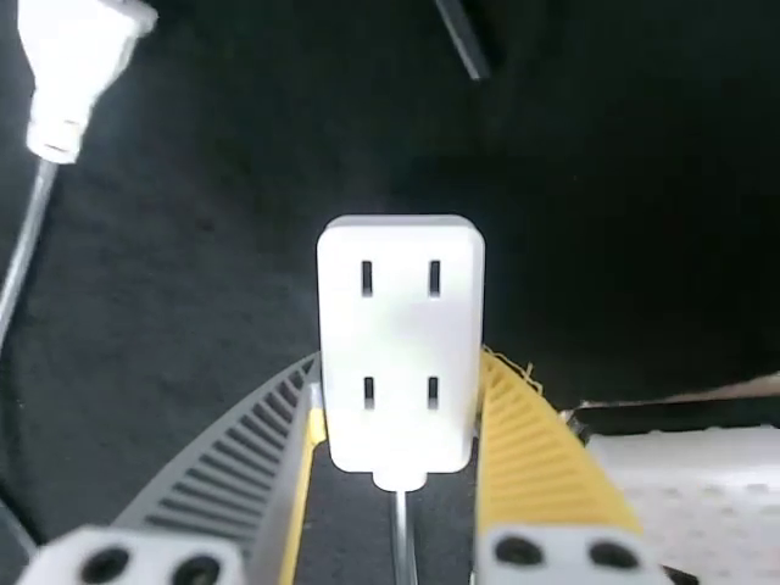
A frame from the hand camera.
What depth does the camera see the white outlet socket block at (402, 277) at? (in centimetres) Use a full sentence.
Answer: The camera depth at the white outlet socket block at (402, 277) is 10.3 centimeters.
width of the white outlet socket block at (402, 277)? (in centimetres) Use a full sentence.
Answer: To fit around the white outlet socket block at (402, 277), the fingers should spread 3.1 centimeters.
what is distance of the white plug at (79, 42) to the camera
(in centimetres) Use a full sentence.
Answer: The white plug at (79, 42) sits 11.3 centimeters from the camera.
